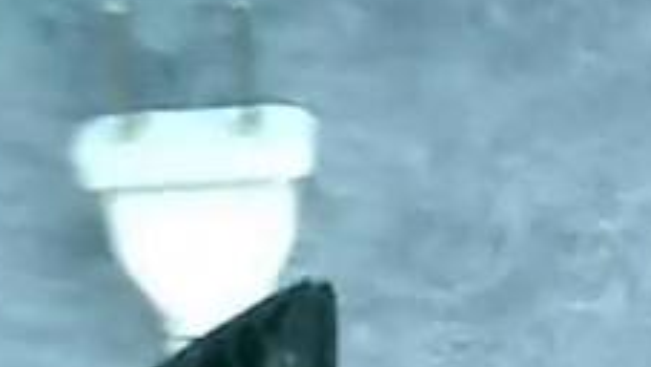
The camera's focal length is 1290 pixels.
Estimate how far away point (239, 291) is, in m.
0.143
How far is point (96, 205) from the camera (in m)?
0.143
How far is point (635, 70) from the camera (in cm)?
14.6
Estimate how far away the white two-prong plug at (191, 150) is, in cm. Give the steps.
True size ≈ 2.1 cm
Edges: (100, 204), (271, 103)
Apparent size = √((271 − 100)² + (204 − 103)²) = 199 px
Distance from the camera = focal length × true size ÷ apparent size = 1290 × 2.1 ÷ 199 = 13.6 cm
